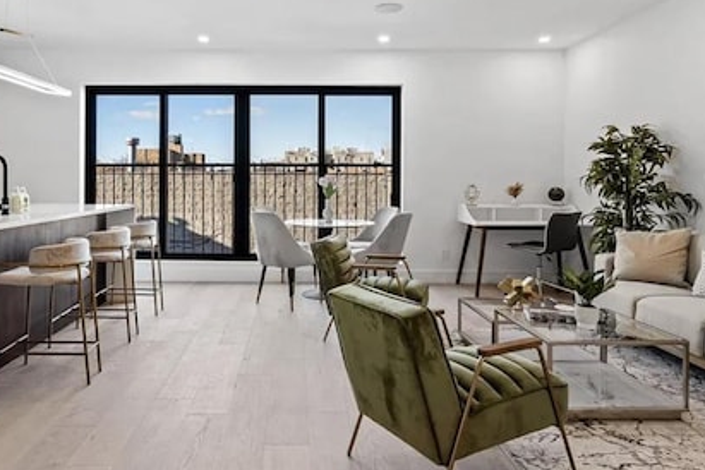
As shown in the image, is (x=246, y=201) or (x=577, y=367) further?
(x=246, y=201)

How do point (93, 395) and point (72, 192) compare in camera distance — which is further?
point (72, 192)

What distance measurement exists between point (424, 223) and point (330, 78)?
2000 mm

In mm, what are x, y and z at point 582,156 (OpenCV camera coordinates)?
(2428, -846, 7159)

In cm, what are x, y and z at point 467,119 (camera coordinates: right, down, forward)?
(130, -134, 750)

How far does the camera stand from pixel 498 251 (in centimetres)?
761

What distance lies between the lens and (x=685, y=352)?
3435 millimetres

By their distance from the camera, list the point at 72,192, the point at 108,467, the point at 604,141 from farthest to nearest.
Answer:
the point at 72,192, the point at 604,141, the point at 108,467

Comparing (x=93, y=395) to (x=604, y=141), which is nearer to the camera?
(x=93, y=395)

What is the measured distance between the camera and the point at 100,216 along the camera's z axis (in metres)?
5.76

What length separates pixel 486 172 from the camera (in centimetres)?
756

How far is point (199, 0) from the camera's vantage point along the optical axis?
5181 millimetres

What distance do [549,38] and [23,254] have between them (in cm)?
557

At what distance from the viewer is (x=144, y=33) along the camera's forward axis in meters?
6.25

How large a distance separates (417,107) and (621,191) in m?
2.56

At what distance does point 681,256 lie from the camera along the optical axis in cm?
494

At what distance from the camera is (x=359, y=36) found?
6627 mm

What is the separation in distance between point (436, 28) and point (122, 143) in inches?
149

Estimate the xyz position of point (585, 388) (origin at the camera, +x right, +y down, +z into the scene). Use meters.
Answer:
(1.28, 0.84, 3.78)

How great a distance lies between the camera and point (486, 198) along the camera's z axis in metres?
7.57

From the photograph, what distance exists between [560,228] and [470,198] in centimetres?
123

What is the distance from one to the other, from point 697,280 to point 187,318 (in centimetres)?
380

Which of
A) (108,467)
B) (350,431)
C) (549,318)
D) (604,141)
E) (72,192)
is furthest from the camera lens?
(72,192)
